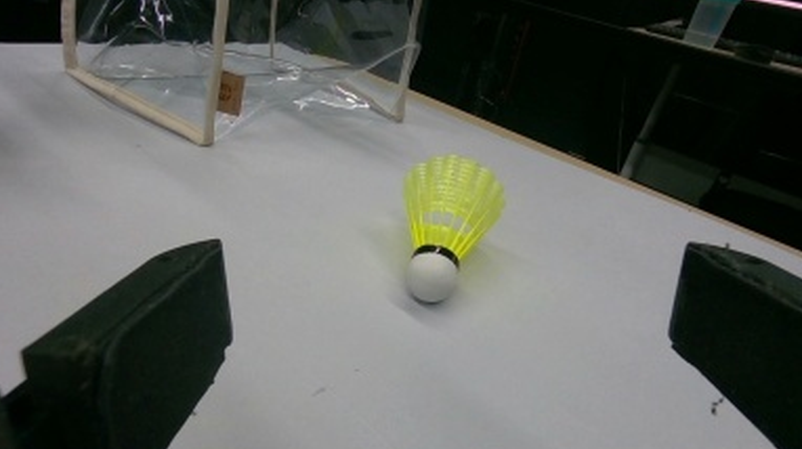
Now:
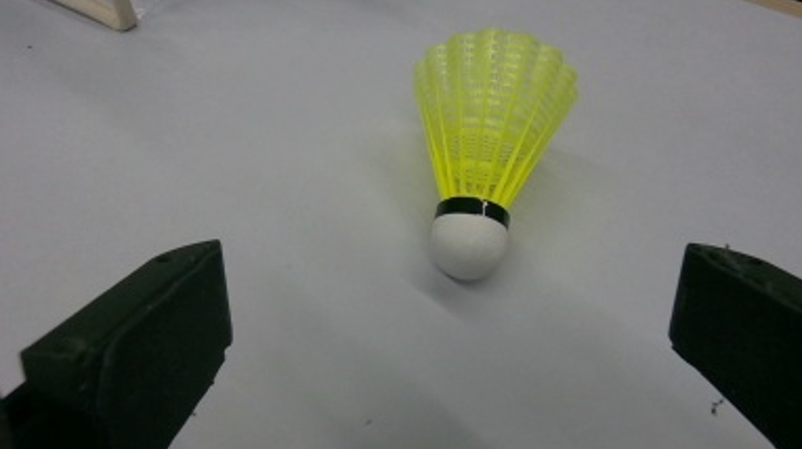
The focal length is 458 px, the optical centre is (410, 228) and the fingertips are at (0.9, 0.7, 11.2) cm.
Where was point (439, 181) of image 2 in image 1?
[415, 237]
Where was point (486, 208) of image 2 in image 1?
[445, 253]
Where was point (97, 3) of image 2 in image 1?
[191, 128]
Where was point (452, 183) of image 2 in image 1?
[423, 237]
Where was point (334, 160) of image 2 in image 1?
[343, 233]
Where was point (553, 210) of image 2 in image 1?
[490, 276]
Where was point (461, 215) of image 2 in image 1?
[428, 254]
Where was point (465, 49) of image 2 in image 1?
[436, 164]
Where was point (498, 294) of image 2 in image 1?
[453, 315]
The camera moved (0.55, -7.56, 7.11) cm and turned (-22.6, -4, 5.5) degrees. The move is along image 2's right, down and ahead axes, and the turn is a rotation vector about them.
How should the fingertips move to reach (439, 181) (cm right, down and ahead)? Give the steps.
In image 1: (415, 237)
Lens distortion: small
Without the rotation = (415, 237) rotated by (22.6, 4, -5.5) degrees = (441, 46)
Parallax in y = 46 - 181 = -135 px
Pixels from centre = 46 - 228 = -182 px
Depth = (focal length * move down - pixels from centre * move ahead) / parallax = (458 * (-7.56) - (-182) * 7.11) / (-135) = (-3462.48 - (-1294.02)) / (-135) = -2168.46 / (-135) = 16.1 cm
Right of the camera = (x - centre x) * depth / focal length = (439 - 410) * 16.1 / 458 = 1.0 cm
Down from the camera = (y - centre y) * depth / focal length = (181 - 228) * 16.1 / 458 = -1.7 cm
Offset = (right, down, depth) - fingertips = (1.0, -1.7, 16.1) - (0.9, 0.7, 11.2) = (0.1, -2.4, 4.9) cm
Between the fingers? no
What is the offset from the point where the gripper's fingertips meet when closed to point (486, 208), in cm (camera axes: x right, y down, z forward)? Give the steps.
In image 1: (445, 253)
Lens distortion: small
Without the rotation = (445, 253) rotated by (22.6, 4, -5.5) degrees = (474, 60)
Parallax in y = 60 - 208 = -148 px
Pixels from centre = 60 - 228 = -168 px
Depth = (focal length * move down - pixels from centre * move ahead) / parallax = (458 * (-7.56) - (-168) * 7.11) / (-148) = (-3462.48 - (-1194.48)) / (-148) = -2268 / (-148) = 15.3 cm
Right of the camera = (x - centre x) * depth / focal length = (486 - 410) * 15.3 / 458 = 2.5 cm
Down from the camera = (y - centre y) * depth / focal length = (208 - 228) * 15.3 / 458 = -0.7 cm
Offset = (right, down, depth) - fingertips = (2.5, -0.7, 15.3) - (0.9, 0.7, 11.2) = (1.6, -1.4, 4.1) cm
Between the fingers? no
